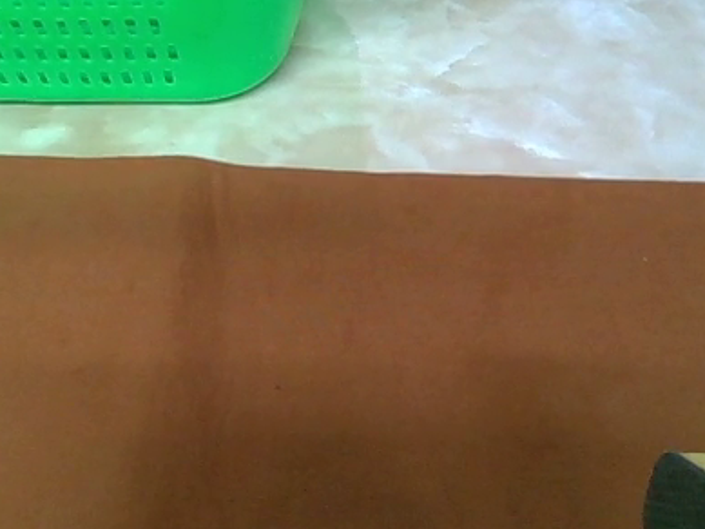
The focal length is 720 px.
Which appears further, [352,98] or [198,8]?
[352,98]

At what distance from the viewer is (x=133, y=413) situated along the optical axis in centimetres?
18.4

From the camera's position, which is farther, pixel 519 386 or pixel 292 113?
pixel 292 113

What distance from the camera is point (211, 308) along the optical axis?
0.20 meters

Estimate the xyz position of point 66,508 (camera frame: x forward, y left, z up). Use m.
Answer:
(0.169, 0.068, -0.058)

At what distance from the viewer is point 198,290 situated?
0.21 metres

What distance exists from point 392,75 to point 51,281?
0.15 meters

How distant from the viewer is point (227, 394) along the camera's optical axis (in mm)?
189

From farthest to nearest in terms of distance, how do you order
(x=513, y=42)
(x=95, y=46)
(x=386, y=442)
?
(x=513, y=42) → (x=95, y=46) → (x=386, y=442)

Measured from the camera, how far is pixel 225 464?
0.18 metres

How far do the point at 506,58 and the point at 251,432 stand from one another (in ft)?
0.60

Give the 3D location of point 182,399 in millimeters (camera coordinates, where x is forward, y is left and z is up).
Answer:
(187, 45, -35)

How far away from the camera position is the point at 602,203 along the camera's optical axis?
237 millimetres

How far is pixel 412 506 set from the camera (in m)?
0.17

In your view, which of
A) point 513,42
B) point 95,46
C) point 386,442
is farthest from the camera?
point 513,42

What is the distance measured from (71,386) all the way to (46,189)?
7.8 cm

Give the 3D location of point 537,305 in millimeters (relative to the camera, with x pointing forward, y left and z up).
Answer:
(210, -53, -12)

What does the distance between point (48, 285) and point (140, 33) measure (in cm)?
8.4

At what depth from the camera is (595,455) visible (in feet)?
0.60

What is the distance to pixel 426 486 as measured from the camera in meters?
0.18

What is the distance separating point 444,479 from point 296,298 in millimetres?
65

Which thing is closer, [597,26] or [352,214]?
[352,214]

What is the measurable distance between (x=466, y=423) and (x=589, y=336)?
46 mm
